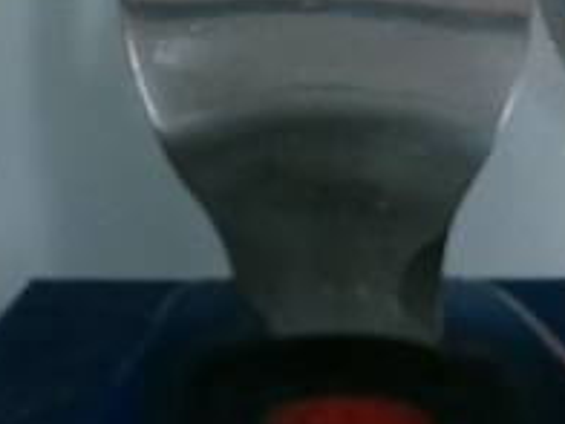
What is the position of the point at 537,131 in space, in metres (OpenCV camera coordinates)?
(0.044, -0.014, 0.154)

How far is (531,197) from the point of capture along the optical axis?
0.488 feet

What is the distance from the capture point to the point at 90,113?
0.15m

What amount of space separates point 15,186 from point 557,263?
88mm

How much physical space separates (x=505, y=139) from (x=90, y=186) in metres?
0.07

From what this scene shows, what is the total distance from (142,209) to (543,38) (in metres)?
0.08

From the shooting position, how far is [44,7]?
0.15 m

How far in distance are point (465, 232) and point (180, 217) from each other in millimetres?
47

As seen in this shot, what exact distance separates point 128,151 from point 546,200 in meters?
0.07

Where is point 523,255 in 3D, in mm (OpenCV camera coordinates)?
(39, 7, 145)

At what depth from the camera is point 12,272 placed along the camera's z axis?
0.446 ft

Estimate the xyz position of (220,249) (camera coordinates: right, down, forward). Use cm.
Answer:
(-1.0, 0.6, 13.9)

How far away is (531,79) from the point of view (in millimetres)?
158

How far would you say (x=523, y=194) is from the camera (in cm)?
14.9

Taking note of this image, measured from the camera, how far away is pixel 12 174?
14.2 centimetres

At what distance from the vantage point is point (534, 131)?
154 millimetres

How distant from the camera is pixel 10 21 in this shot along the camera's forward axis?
15.3cm
